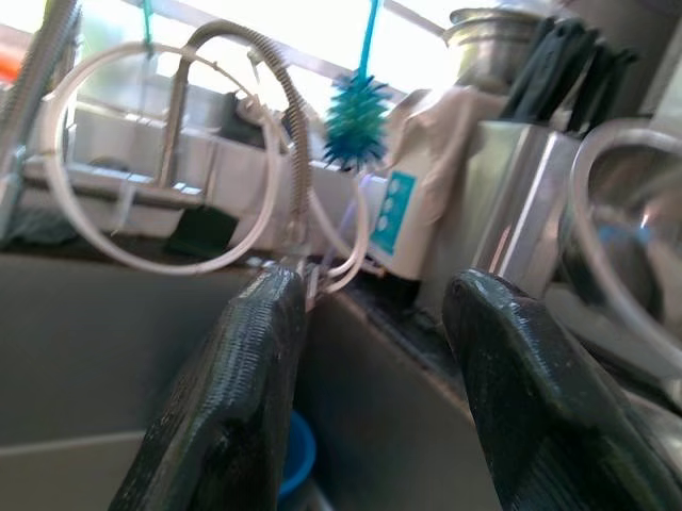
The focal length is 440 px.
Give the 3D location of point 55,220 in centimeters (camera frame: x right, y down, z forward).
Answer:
(-28.1, -3.5, 42.2)

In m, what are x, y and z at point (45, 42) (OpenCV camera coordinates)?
(-0.160, -0.115, 0.231)

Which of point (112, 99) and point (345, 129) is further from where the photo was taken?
point (112, 99)

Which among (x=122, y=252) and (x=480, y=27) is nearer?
(x=122, y=252)

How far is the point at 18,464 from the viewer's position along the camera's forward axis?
44.7 centimetres

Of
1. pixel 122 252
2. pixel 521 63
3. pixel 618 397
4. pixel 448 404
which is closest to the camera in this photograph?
pixel 618 397

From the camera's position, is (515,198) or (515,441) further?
(515,198)

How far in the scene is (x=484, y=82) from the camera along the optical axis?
51.1cm

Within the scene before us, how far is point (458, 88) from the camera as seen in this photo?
0.511 m

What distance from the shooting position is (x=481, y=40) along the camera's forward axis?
1.735ft

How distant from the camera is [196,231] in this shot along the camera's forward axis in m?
0.510

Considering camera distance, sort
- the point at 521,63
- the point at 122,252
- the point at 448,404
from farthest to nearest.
the point at 521,63
the point at 122,252
the point at 448,404

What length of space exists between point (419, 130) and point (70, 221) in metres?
0.388

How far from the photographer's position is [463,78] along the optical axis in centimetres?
53.2

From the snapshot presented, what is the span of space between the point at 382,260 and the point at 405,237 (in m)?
0.049

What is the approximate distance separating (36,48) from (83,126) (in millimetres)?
239

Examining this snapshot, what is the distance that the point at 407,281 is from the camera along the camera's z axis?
0.544 meters

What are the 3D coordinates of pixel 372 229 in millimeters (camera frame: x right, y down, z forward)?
(38, -37, 608)

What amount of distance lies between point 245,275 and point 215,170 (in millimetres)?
127

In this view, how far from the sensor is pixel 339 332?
20.08 inches

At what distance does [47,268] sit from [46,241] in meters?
0.027

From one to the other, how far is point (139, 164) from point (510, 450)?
0.492 metres

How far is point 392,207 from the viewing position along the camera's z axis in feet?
1.847
